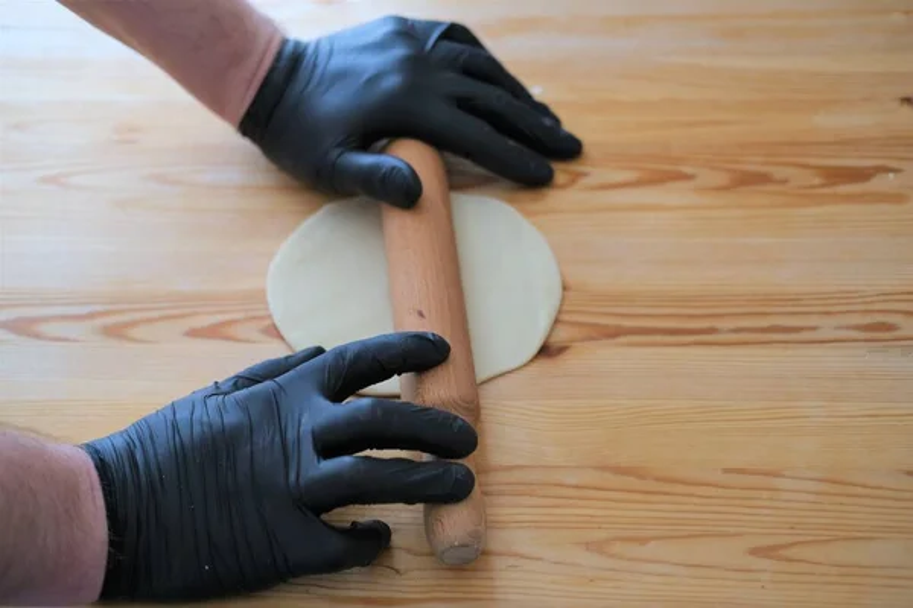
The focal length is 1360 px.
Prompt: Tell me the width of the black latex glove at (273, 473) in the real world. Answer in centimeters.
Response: Something like 10.2 cm.

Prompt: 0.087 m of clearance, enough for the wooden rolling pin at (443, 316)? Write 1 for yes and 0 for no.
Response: 1

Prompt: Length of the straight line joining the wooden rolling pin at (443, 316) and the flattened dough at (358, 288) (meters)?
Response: Looks like 0.069 m.

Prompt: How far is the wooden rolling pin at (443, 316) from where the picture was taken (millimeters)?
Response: Somewhere near 708 mm.

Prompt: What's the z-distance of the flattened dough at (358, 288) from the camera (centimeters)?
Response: About 75.5 cm from the camera.

